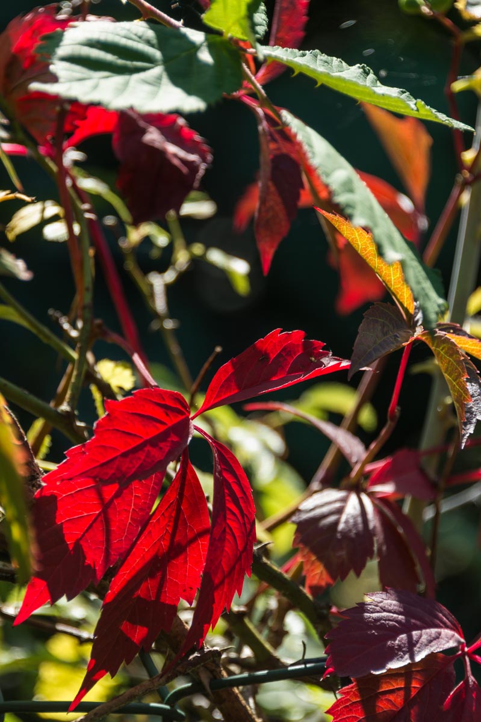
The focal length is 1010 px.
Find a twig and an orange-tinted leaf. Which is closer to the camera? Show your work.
Twig: at (203, 373), depth ≈ 42.8 cm
Orange-tinted leaf: at (375, 260), depth ≈ 36.6 cm
Compare the depths: 36.6 < 42.8
Closer: orange-tinted leaf
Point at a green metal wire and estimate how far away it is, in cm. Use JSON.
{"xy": [252, 678], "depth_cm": 37.8}
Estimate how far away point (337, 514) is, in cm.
44.6
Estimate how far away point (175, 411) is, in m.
0.360
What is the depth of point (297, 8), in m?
0.437
